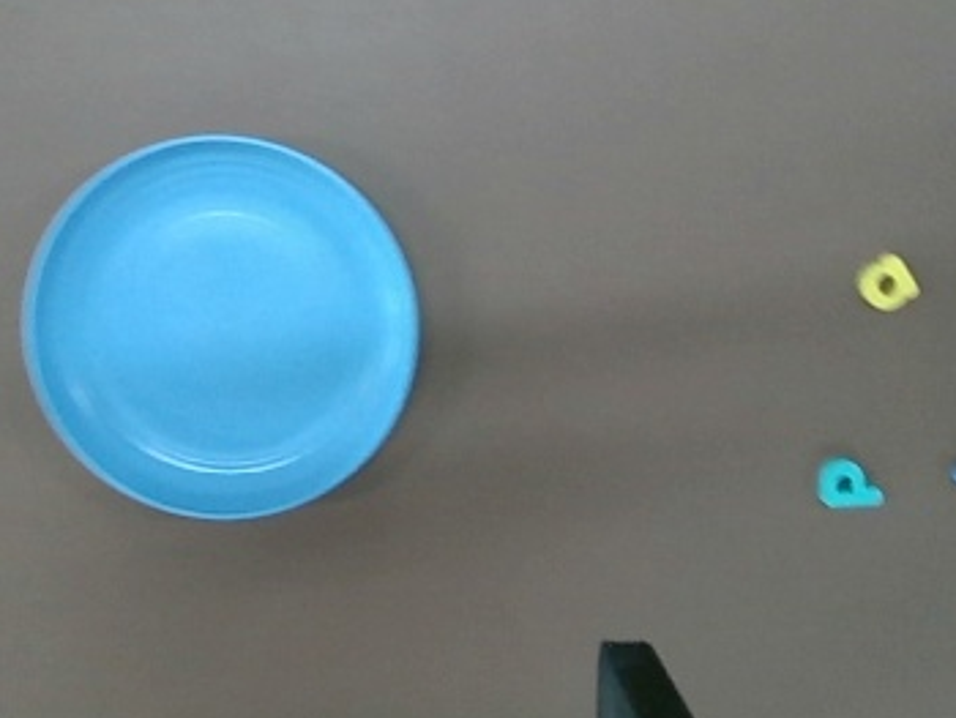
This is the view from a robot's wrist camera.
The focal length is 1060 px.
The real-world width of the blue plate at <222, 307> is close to 0.197 meters.
